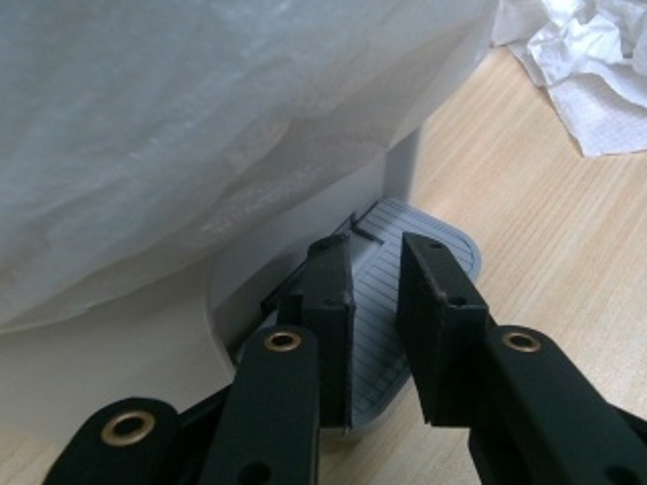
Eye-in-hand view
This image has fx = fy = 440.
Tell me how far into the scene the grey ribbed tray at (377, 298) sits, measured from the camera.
The camera is 10.8 centimeters from the grey ribbed tray at (377, 298).
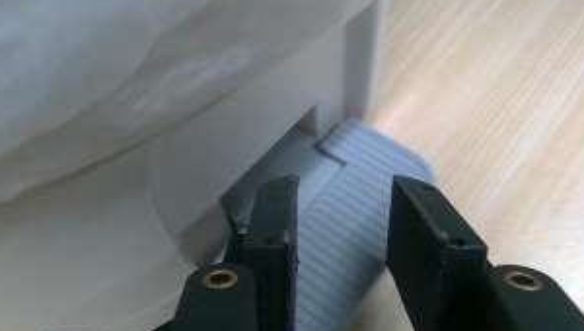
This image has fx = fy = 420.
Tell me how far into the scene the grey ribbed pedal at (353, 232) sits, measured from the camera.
The camera is 11.5 centimeters from the grey ribbed pedal at (353, 232).
